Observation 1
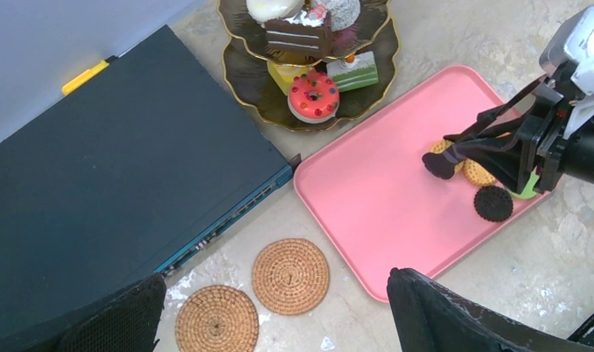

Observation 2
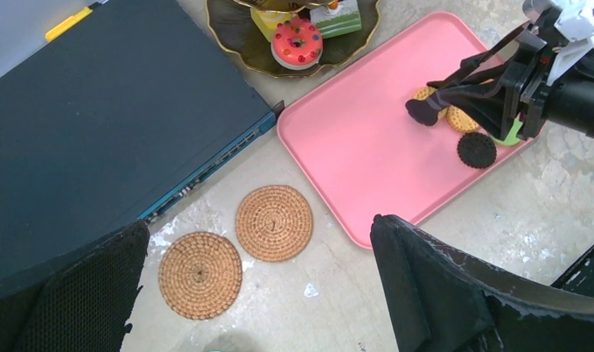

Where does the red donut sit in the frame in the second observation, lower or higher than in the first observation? Higher
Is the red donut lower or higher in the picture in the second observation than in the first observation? Higher
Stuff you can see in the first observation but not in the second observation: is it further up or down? Up
